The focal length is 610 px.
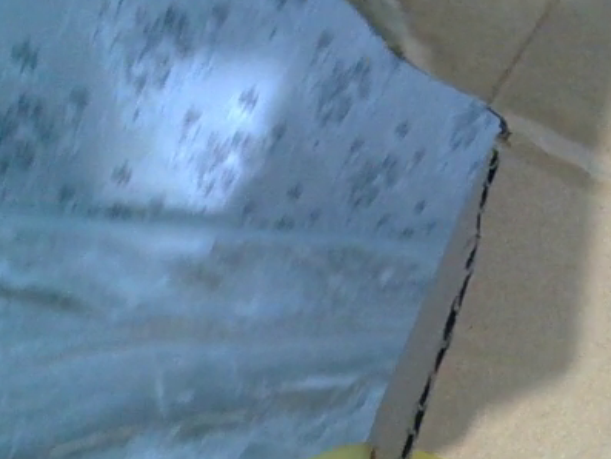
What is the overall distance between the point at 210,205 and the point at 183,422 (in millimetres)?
165

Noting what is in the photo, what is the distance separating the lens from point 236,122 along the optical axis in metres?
0.368

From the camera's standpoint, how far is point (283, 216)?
43.8 cm

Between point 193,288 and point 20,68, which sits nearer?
point 20,68

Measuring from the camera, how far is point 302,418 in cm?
30.6

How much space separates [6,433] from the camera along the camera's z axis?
24.7 cm

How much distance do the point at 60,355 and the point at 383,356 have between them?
178mm

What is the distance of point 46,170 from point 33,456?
0.539 feet

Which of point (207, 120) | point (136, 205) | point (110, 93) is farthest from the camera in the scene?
point (136, 205)

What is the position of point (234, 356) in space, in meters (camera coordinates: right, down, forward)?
(-0.037, 0.067, 0.320)

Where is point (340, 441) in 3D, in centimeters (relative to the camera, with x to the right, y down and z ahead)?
(1.8, 10.8, 30.4)

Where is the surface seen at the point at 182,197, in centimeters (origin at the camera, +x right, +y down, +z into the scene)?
(-7.7, -2.0, 39.5)

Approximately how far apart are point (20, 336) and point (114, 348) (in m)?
0.040

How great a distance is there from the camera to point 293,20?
33.3 centimetres

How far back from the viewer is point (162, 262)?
1.146ft

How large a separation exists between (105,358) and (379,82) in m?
0.228

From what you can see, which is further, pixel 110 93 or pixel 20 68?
pixel 110 93

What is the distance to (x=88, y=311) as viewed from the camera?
12.04 inches

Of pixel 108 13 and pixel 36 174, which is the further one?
pixel 36 174

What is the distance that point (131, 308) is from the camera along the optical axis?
1.041ft

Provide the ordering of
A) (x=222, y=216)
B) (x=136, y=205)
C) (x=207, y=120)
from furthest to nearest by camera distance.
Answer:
1. (x=222, y=216)
2. (x=136, y=205)
3. (x=207, y=120)

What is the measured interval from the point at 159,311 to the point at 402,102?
8.07 inches

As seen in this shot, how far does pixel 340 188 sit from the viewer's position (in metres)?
0.439
